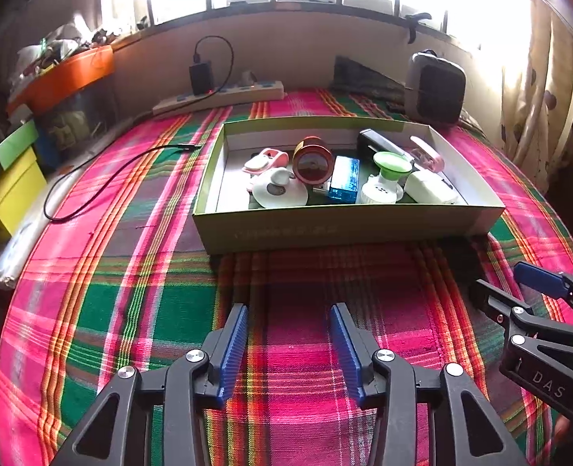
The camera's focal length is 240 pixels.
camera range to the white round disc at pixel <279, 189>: 6 in
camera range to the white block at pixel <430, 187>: 7 in
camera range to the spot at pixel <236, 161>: 9 in
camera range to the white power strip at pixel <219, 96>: 15 in
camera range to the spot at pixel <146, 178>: 9 in
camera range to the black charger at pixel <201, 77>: 14 in
